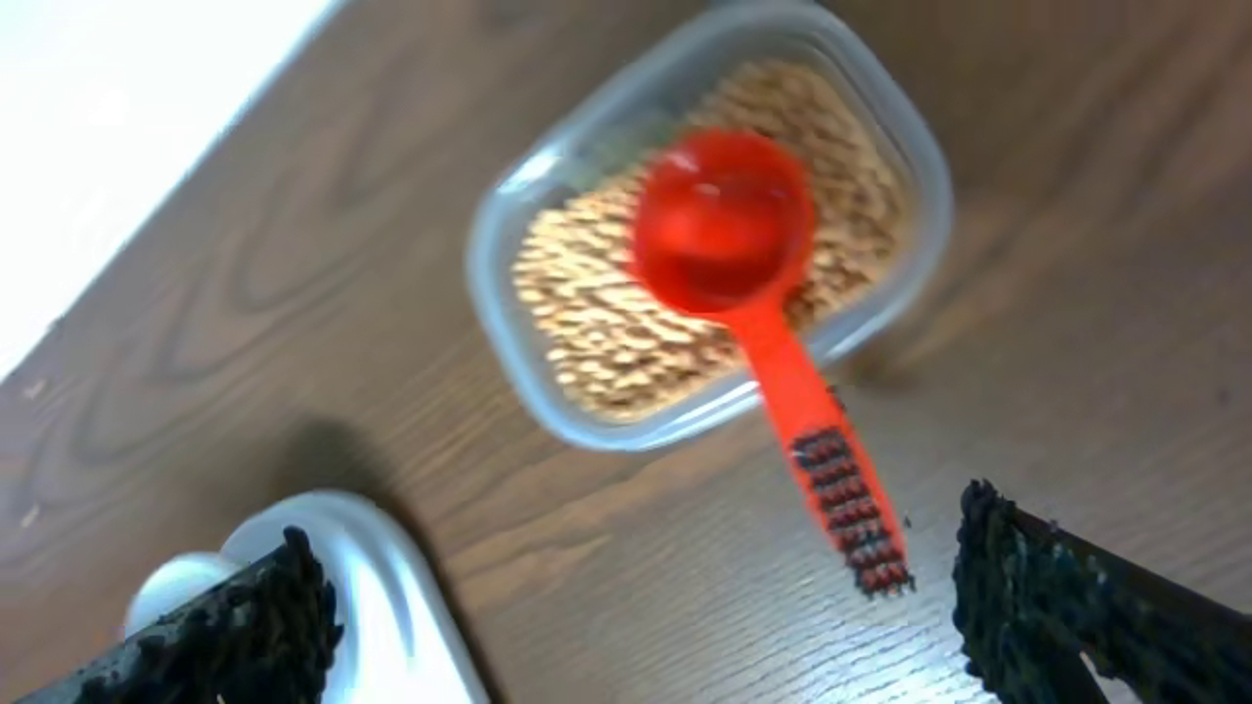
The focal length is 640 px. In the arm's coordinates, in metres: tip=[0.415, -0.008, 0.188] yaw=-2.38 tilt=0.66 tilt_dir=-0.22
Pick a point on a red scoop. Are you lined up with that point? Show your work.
Red scoop: at (724, 218)
Where the gripper would land if lowered vertically: (800, 478)
Offset right in the picture ≈ -0.012 m
Offset up in the picture ≈ 0.092 m
Picture right, in the arm's axes = (cos(yaw), sin(yaw)) = (cos(-2.38), sin(-2.38)) = (-0.724, -0.690)
Picture up, in the arm's axes = (-sin(yaw), cos(yaw)) = (0.690, -0.724)
Move = offset right × picture right + offset up × picture up = -0.012 × (-0.724, -0.690) + 0.092 × (0.690, -0.724) = (0.072, -0.058) m
Target = tip + move = (0.415, -0.008) + (0.072, -0.058) = (0.487, -0.066) m
Length of the move = √(0.072² + (-0.058)²) = 0.092 m
Lined up (within 0.02 m)? 0.092 ≥ 0.02, so no
